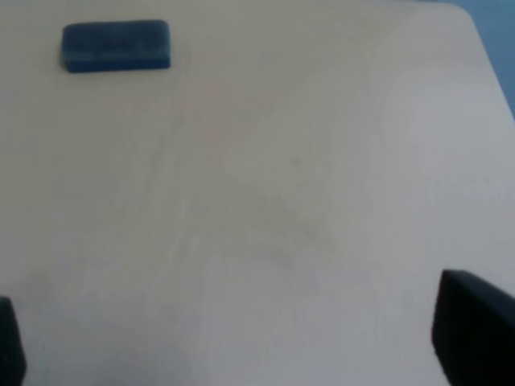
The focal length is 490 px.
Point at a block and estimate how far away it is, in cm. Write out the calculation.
Position in the image: (117, 45)
Endpoints: (61, 48), (170, 44)
Size in pixels = sqrt((170 - 61)^2 + (48 - 44)^2) = 109 px
Actual size: about 11.0 cm
Depth = focal length * actual size / size in pixels = 490 * 11.0 / 109 = 49.4 cm
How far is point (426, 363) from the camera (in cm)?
36.7
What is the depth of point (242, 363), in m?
0.359
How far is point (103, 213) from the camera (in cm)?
42.2
